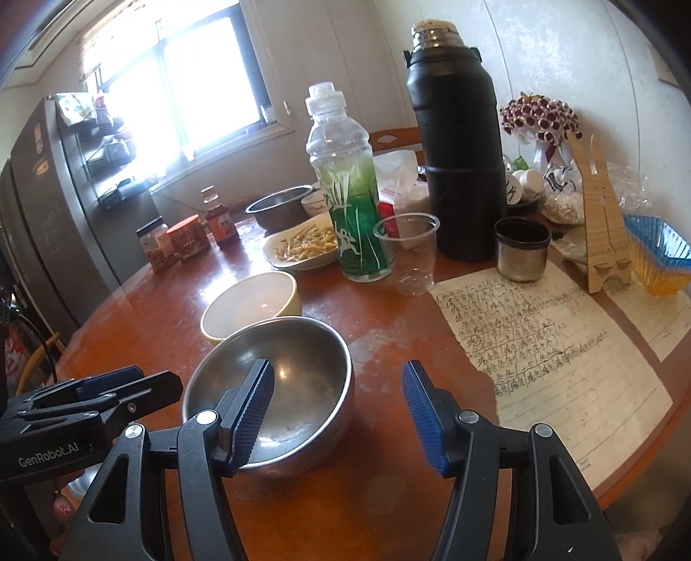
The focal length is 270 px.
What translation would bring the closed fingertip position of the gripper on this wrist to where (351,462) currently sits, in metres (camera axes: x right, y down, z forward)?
(0.006, 0.076, 0.026)

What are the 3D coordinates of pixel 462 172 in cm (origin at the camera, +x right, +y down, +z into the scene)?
(12.9, -13.1, 24.0)

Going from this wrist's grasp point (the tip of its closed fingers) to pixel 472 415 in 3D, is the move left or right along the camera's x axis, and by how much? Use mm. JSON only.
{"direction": "right", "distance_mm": 42}

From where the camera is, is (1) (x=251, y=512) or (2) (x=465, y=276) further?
(2) (x=465, y=276)

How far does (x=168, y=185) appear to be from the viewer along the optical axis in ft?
4.033

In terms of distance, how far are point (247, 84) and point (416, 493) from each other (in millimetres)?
1713

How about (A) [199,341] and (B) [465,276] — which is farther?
(A) [199,341]

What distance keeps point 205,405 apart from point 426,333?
0.635 ft

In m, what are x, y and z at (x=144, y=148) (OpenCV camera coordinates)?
(-1.056, -0.796, 0.977)

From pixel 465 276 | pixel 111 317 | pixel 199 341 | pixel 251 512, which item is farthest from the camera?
pixel 111 317

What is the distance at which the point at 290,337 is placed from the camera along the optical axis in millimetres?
194

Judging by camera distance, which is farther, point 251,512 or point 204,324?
point 204,324

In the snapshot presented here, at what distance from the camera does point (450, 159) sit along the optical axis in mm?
241

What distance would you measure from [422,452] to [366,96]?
151.7 cm

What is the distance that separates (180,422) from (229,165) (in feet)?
4.623

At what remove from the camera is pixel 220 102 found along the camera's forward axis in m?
1.112

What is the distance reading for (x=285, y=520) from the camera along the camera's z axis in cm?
12.6

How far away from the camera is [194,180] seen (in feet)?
4.104

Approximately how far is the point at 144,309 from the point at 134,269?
84.0cm

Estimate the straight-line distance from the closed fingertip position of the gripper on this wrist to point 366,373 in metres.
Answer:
0.094

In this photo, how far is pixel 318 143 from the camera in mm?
239

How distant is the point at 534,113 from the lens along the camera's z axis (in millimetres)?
305

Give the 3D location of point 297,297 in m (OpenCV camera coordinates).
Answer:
(-0.042, 0.002, 0.256)

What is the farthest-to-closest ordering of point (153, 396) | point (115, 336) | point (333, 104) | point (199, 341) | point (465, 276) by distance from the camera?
1. point (115, 336)
2. point (199, 341)
3. point (465, 276)
4. point (333, 104)
5. point (153, 396)

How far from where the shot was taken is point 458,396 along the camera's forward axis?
174 millimetres

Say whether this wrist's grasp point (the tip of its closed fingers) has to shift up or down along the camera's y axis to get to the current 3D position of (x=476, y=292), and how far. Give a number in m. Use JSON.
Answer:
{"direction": "up", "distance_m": 0.040}

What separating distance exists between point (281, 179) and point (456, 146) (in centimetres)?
128.5
